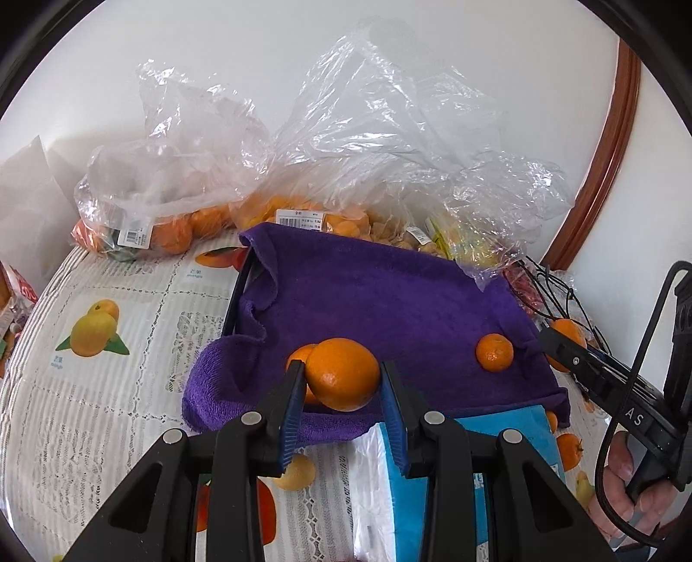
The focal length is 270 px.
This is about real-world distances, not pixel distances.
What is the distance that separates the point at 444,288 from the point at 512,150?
0.326 metres

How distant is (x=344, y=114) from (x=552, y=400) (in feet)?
1.025

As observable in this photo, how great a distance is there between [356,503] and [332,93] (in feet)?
0.917

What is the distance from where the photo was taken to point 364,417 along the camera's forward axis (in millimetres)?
148

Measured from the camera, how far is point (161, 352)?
172mm

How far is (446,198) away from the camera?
0.266 meters

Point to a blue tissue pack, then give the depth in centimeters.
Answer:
[409,504], 9.5 centimeters

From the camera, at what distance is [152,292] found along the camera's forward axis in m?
0.208

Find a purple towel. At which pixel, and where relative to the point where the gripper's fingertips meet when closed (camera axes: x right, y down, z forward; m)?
(380, 298), offset (0.042, -0.036, 0.153)

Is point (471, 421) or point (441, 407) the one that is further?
point (441, 407)

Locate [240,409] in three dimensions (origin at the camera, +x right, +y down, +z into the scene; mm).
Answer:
(-56, 60, 130)

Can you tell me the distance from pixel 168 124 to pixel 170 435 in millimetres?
213

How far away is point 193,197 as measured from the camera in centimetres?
17.4

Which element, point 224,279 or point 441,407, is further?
point 224,279

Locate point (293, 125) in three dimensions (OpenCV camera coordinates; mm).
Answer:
(-40, -148, 187)

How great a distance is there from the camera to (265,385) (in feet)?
0.585

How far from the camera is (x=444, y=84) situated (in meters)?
0.201

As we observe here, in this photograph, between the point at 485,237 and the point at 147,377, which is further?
the point at 485,237

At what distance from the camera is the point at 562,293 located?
39.3 centimetres
